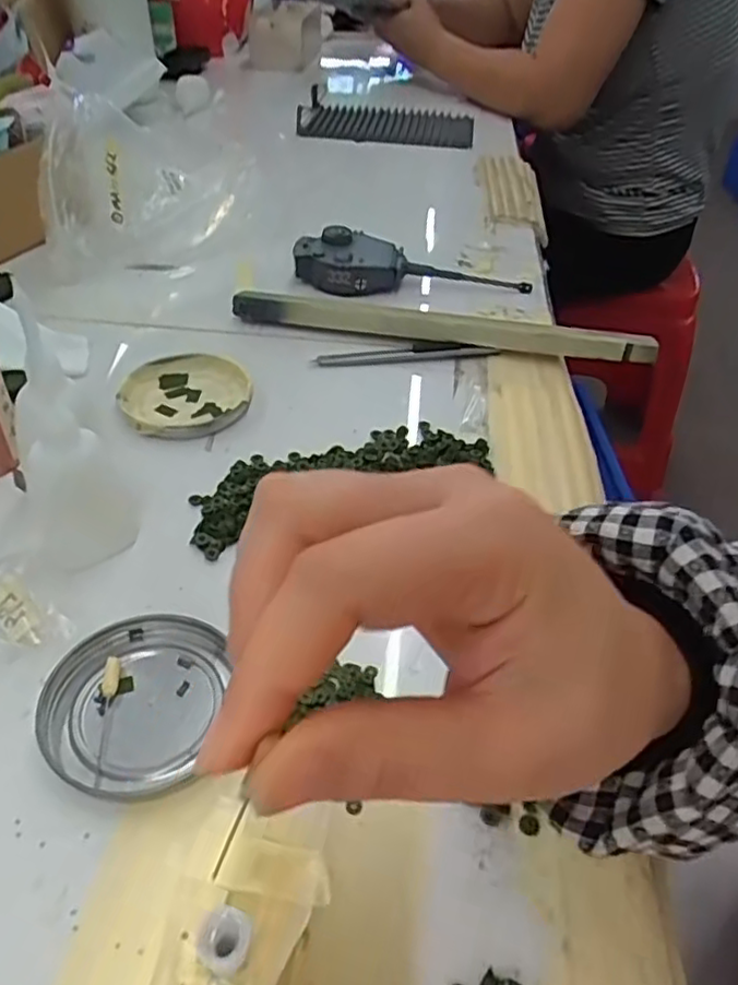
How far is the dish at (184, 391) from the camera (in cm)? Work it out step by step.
Opposite edges: (117, 404), (252, 389)
Actual size ~ 8.5 cm
Size in the image = sqrt((252 - 117)**2 + (404 - 389)**2) = 136 px
Focal length ~ 710 px
Depth = focal length * actual size / size in the image = 710 * 8.5 / 136 = 44.4 cm
